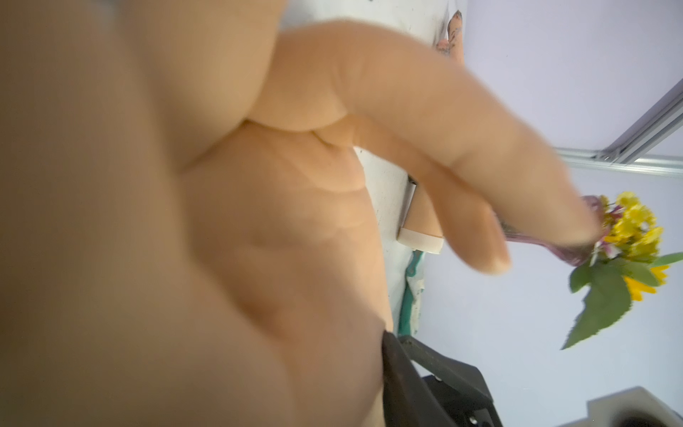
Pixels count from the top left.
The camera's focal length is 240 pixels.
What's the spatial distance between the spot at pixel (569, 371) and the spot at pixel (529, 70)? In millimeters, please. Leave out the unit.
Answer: 645
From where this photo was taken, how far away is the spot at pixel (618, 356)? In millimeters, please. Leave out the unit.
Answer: 535
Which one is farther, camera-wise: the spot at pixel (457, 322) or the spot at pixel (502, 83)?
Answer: spot at pixel (457, 322)
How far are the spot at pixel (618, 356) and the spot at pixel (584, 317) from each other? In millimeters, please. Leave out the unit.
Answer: 426
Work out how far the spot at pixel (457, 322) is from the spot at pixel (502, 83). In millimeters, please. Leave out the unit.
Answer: 570
